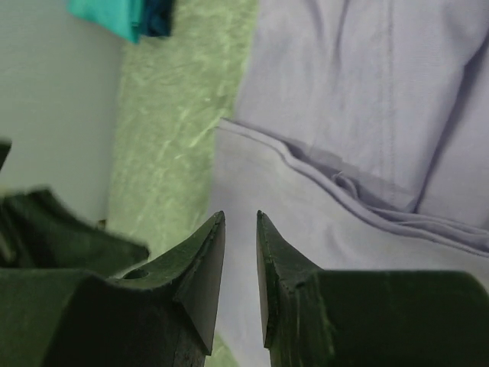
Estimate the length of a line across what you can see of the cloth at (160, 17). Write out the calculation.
Actual size ≈ 3.8 cm
Opposite edges: (142, 16), (172, 19)
Apparent size = √((172 - 142)² + (19 - 16)²) = 30 px
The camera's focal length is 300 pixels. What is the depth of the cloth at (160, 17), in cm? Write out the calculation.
Depth = focal length · actual size / apparent size = 300 · 3.8 / 30 = 38.0 cm
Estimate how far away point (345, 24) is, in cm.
20.4
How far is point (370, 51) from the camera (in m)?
0.192
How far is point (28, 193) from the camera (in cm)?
25.8
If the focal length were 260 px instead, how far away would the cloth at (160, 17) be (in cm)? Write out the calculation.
Depth = focal length · actual size / apparent size = 260 · 3.8 / 30 = 32.9 cm
